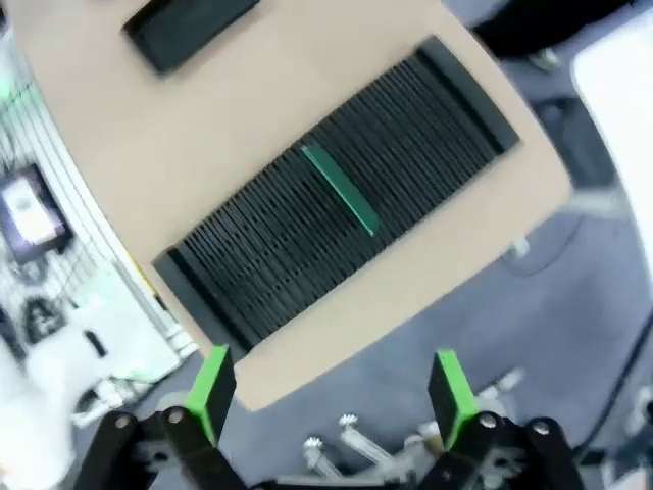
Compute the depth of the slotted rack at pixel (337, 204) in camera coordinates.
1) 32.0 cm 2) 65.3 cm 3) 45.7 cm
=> 3)
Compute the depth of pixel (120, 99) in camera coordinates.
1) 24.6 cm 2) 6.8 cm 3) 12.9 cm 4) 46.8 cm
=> 4)
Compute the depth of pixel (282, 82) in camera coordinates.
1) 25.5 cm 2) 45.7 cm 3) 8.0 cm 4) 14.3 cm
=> 2)
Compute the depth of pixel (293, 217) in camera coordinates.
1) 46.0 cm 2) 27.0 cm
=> 1)
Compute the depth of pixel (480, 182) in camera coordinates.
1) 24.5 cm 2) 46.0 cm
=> 2)
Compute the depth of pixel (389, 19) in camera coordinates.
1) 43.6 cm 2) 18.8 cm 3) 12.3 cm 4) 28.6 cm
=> 1)
